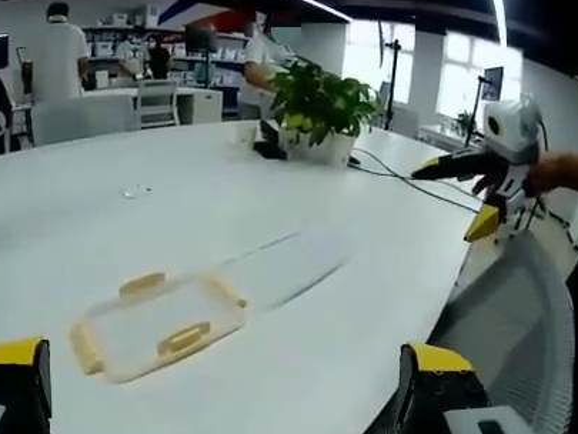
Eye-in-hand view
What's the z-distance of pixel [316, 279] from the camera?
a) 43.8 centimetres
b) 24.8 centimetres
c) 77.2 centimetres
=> a
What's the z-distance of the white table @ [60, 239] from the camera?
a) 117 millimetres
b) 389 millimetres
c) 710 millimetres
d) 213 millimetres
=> b
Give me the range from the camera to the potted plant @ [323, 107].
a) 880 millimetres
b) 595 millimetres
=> a
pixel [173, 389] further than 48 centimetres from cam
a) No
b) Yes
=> a
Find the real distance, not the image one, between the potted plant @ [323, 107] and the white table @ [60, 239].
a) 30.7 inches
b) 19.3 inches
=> a
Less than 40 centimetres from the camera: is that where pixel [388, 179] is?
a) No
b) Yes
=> a
